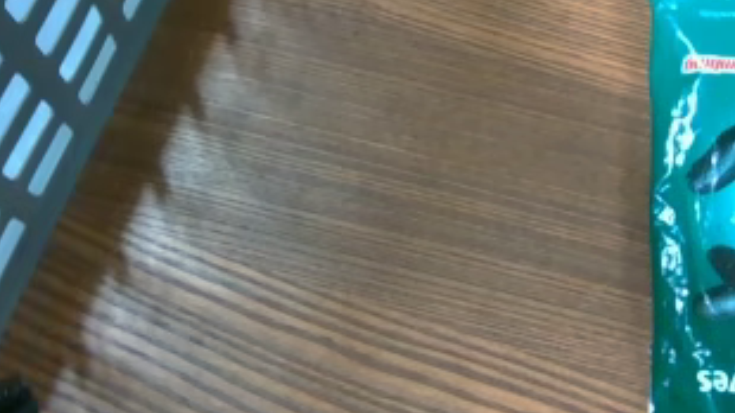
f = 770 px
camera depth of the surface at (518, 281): 30.7 cm
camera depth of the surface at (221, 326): 30.9 cm
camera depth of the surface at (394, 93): 33.0 cm
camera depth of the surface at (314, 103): 33.1 cm
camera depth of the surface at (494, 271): 30.8 cm
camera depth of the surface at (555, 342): 30.0 cm
